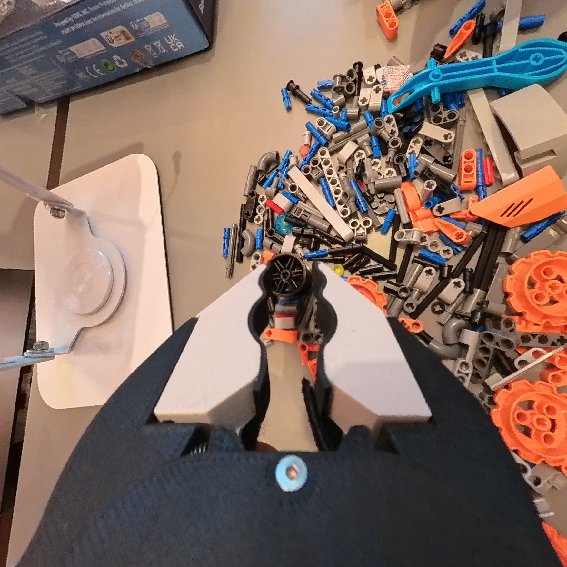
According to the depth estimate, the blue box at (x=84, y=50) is 0.252 m from the camera.
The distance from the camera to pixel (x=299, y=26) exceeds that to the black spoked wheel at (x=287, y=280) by 0.040 m.
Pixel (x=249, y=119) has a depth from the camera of 0.223 m.
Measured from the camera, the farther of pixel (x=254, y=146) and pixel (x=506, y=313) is pixel (x=254, y=146).
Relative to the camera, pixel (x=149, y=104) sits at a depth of 0.263 m.
